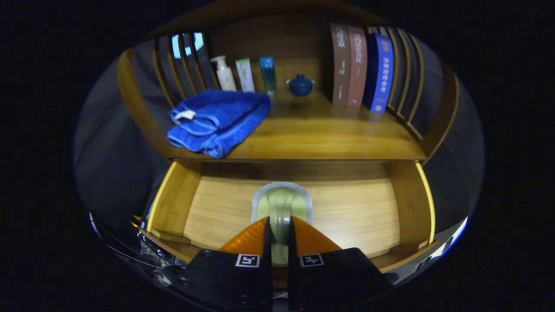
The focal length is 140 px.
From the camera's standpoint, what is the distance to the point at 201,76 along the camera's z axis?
289 mm

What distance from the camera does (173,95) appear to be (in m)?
0.216

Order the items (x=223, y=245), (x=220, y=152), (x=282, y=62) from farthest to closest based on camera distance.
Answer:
(x=282, y=62), (x=223, y=245), (x=220, y=152)

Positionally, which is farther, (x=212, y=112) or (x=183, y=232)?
(x=183, y=232)

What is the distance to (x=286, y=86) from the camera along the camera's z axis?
39.7 centimetres

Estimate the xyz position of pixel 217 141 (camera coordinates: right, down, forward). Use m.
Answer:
(-0.094, -0.036, 0.197)

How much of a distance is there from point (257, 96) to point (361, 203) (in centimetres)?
31.9

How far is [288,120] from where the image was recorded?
266mm

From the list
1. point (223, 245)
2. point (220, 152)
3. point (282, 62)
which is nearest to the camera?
point (220, 152)

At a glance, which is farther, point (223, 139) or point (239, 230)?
point (239, 230)

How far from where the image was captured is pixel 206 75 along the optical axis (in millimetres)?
310

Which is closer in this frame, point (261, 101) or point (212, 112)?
point (212, 112)

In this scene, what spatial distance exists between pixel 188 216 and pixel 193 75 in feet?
1.382

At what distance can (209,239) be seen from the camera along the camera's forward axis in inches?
9.12

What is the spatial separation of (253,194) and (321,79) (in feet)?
1.406

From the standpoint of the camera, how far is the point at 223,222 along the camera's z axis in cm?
25.6

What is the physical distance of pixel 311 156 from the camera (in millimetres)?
194

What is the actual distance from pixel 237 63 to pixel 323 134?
321 mm

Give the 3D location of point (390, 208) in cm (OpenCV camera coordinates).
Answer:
(23.7, 11.5, 22.3)

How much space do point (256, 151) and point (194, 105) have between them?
186 millimetres

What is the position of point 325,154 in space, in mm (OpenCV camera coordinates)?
(64, -13, 195)

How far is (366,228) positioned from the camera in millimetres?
211

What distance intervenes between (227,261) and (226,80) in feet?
1.409
